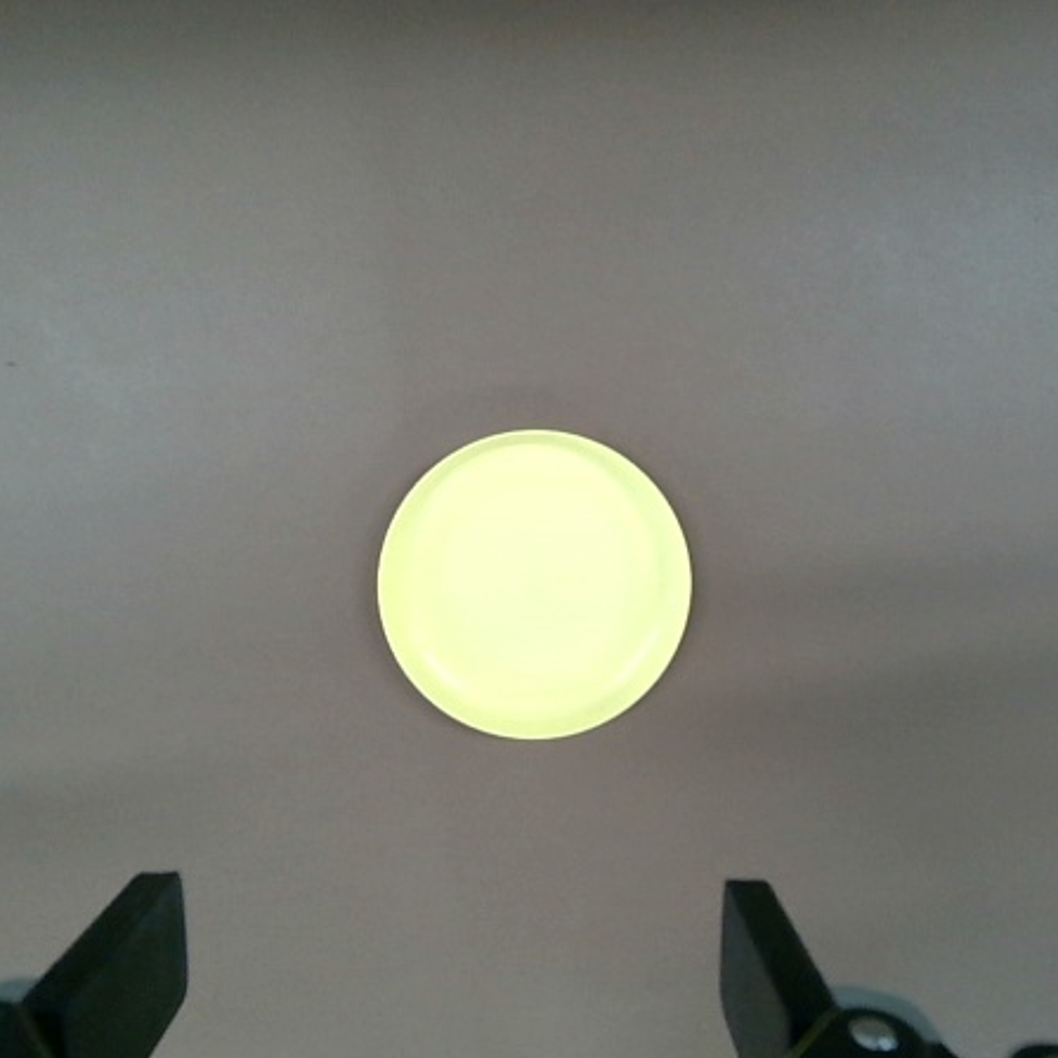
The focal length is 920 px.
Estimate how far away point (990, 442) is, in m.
0.549
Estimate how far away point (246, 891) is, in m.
0.576
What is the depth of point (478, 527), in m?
0.542
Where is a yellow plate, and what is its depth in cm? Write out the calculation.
Pixel: (534, 560)
Opposite edges: (379, 584), (690, 584)
Apparent size = 690 - 379 = 311 px
Real size ≈ 18.5 cm
Depth = focal length × real size / apparent size = 920 × 18.5 / 311 = 54.7 cm
